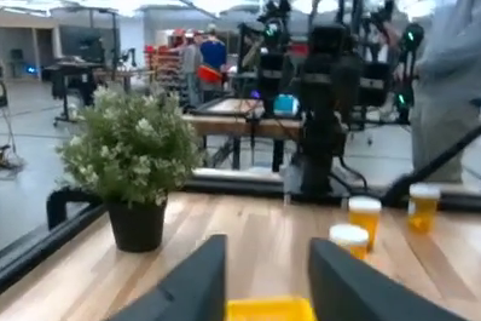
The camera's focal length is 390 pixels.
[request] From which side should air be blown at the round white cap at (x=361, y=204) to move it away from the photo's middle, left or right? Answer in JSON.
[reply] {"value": "left"}
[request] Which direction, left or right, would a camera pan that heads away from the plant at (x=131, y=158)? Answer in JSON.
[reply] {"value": "right"}
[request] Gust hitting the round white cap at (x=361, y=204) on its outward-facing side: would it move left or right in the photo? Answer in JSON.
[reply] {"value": "left"}
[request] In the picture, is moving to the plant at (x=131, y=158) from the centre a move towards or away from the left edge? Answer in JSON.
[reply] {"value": "towards"}
